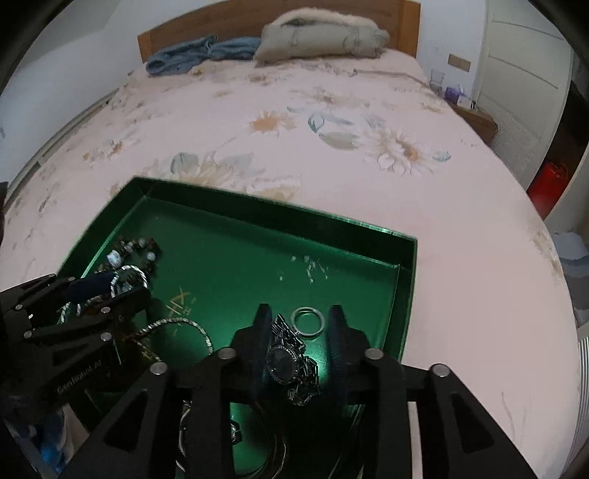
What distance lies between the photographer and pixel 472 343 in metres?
0.12

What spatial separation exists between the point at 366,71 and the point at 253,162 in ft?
2.45

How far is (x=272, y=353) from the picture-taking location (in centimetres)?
11.9

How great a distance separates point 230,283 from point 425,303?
14.2cm

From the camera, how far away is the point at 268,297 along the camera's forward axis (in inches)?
6.03

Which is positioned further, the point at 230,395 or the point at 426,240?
the point at 426,240

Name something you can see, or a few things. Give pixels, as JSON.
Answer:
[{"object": "small ring", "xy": [307, 321]}]

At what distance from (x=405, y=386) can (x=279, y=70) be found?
894mm

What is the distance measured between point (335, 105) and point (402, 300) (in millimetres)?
395

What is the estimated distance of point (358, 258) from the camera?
167mm

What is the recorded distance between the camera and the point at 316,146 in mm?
268

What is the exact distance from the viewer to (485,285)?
0.14 meters

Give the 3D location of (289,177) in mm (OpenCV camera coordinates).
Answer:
(-11, -77, 228)

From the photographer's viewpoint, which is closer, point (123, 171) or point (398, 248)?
point (398, 248)

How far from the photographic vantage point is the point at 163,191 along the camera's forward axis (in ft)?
0.68

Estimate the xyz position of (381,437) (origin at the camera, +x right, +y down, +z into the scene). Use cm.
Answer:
(2.1, 4.8, 4.0)

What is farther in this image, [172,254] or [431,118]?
[431,118]

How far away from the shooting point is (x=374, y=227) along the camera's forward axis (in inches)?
5.69
